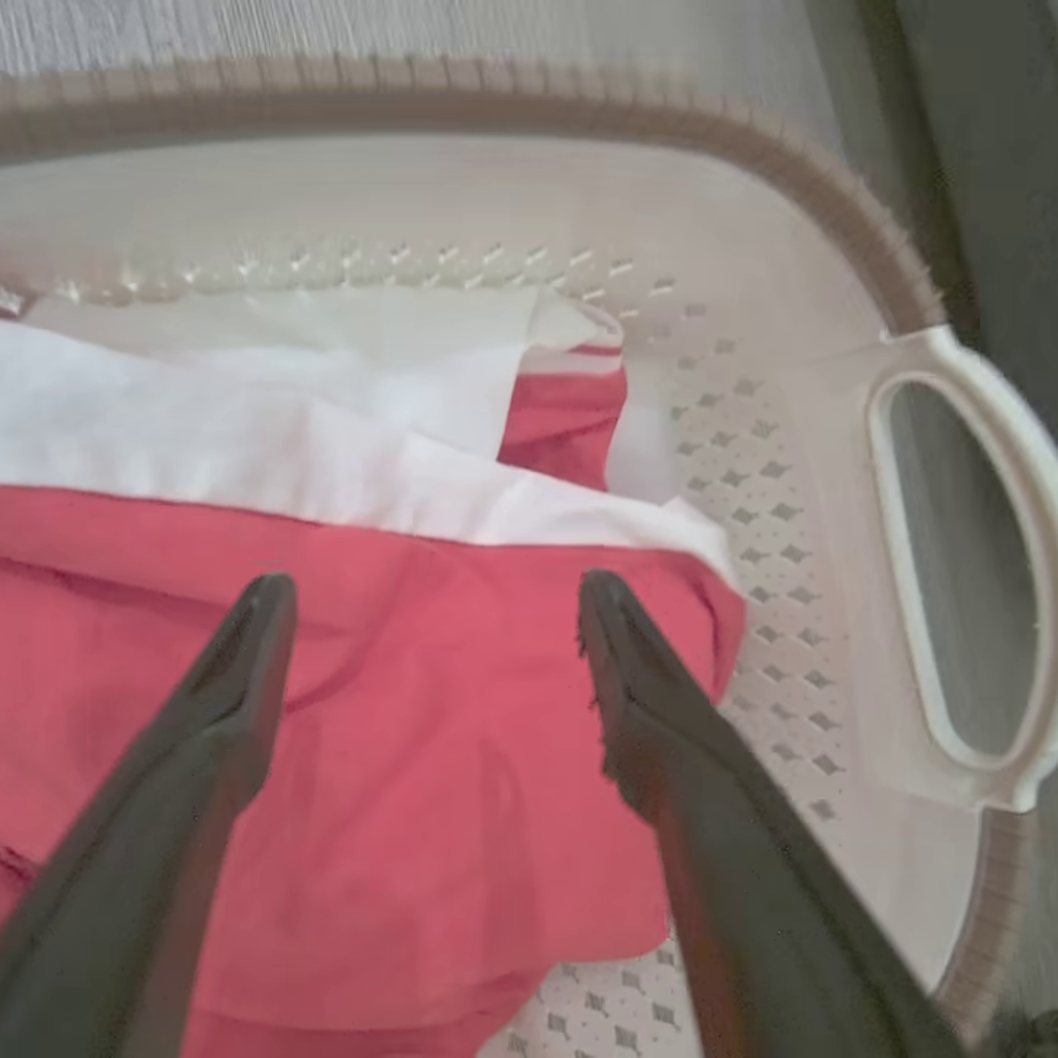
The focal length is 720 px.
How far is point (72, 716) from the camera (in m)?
0.159
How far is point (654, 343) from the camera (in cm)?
21.5
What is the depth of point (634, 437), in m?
0.240
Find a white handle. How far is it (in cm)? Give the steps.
Position in the image: (916, 754)
Edges: (917, 333), (1008, 809)
Size in pixels = sqrt((1008 - 917)^2 + (809 - 333)^2) = 485 px
True size ≈ 11.8 cm
Depth = focal length * true size / size in pixels = 720 * 11.8 / 485 = 17.5 cm
